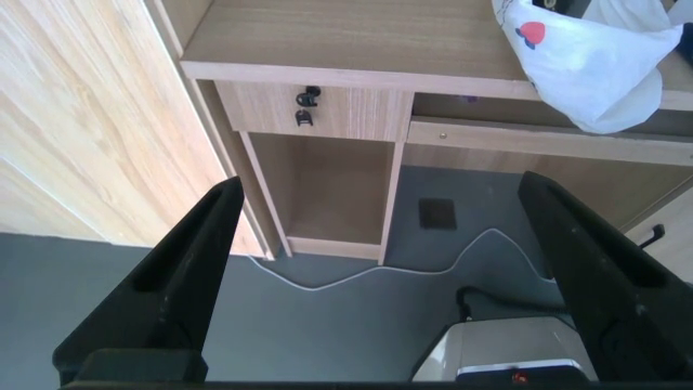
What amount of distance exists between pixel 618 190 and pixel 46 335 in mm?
1485

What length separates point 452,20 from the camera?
54.2cm

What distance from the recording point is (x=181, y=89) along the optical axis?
0.54 meters

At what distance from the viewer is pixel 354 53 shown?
49.8 centimetres

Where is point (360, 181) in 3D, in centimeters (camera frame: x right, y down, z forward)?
(5.0, -6.1, 110.5)

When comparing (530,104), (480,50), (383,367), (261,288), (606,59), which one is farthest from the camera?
(261,288)

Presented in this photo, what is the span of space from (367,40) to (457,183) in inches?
32.89

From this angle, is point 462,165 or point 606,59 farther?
point 462,165

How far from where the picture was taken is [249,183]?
0.79m

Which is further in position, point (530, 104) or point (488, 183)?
point (488, 183)

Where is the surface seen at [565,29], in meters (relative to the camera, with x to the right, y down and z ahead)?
(0.236, -0.182, 0.379)

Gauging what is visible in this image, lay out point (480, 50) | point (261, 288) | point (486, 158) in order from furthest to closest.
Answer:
point (486, 158), point (261, 288), point (480, 50)

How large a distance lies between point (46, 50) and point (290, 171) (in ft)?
1.84

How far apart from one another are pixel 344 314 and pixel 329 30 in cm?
74.8

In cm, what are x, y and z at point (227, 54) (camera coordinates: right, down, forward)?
(-16.0, -20.3, 49.9)

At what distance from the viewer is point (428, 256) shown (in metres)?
1.11

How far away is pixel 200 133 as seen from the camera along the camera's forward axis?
613mm

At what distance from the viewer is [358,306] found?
40.43 inches

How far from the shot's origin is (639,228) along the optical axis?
0.75 meters

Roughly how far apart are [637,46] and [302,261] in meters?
0.91

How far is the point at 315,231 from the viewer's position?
101.3 cm

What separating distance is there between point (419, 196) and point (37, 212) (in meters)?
1.10
